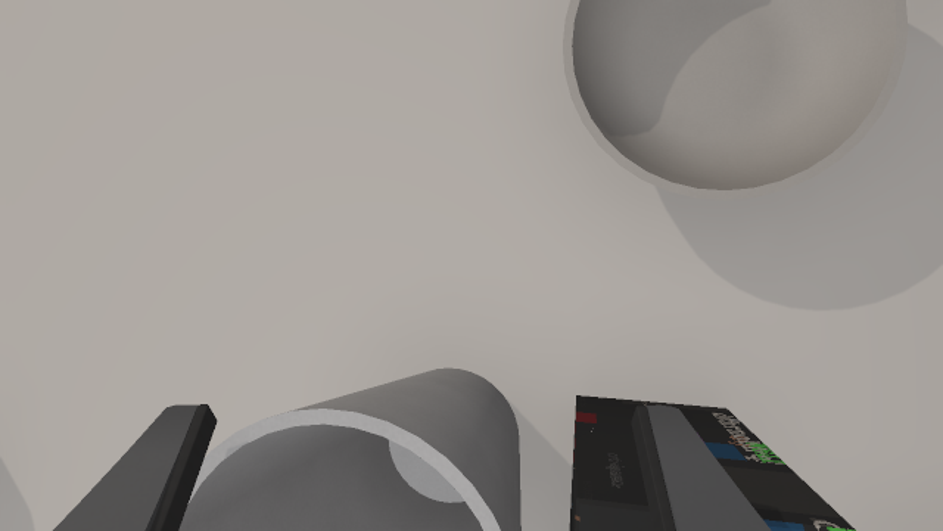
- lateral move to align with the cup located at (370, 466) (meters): left 0.026
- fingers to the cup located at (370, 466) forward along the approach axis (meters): 0.038
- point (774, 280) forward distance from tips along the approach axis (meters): 0.082
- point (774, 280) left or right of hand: right
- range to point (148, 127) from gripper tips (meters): 0.203
